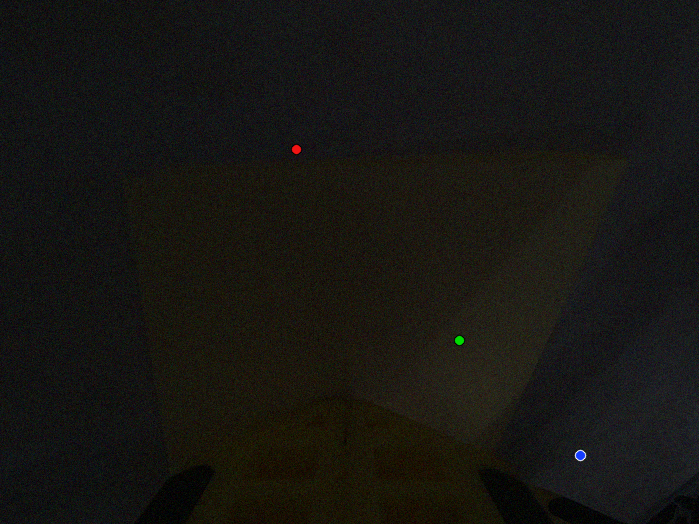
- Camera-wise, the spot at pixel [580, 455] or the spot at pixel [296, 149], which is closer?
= spot at pixel [296, 149]
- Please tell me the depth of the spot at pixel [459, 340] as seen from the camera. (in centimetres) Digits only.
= 10.3
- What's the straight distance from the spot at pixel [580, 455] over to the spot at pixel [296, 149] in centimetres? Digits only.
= 21.7
